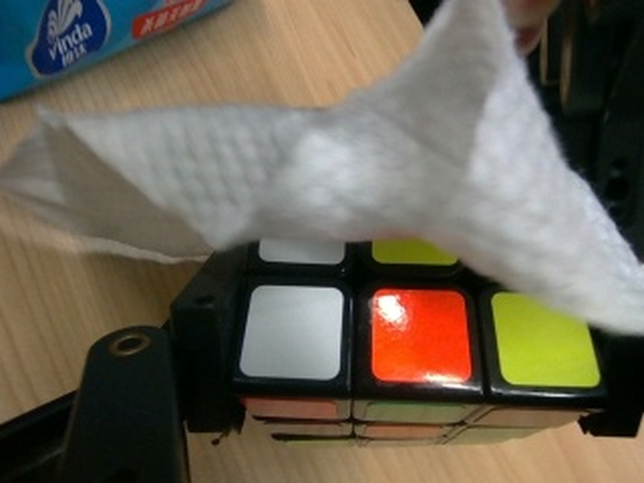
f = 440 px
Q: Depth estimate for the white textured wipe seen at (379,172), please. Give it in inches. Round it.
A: 3 inches or so.
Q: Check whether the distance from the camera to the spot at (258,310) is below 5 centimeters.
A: No.
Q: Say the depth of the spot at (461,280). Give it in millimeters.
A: Approximately 80 millimeters.
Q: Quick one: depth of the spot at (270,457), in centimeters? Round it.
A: About 16 centimeters from the camera.
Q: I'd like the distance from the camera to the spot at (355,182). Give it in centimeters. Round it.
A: Looks like 8 centimeters.
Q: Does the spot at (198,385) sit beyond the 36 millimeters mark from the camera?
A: Yes.
